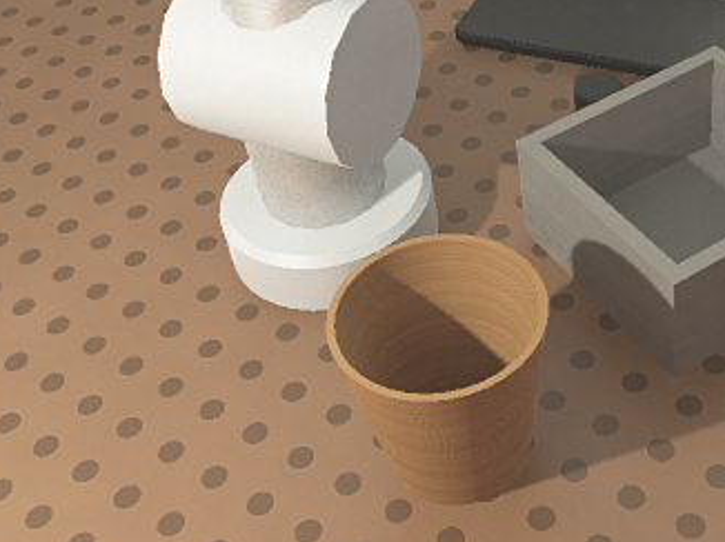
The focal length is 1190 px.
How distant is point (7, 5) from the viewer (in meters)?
0.798

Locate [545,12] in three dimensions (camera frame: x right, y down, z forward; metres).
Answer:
(0.107, -0.152, 0.682)

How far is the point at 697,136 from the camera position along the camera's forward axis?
0.575 meters

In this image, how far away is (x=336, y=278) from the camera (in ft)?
1.750

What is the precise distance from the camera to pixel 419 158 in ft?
1.853

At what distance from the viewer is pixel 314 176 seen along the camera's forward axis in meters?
0.519

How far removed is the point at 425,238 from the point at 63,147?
29.3cm

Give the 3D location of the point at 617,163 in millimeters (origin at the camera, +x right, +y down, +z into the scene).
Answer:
(122, -51, 558)

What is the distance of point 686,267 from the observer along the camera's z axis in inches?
17.98

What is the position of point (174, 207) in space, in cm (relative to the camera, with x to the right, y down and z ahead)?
(-9.6, -3.3, 62.3)

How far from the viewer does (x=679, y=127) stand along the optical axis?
56.5 cm

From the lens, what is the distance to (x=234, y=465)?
1.640 feet

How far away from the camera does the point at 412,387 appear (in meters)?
0.494
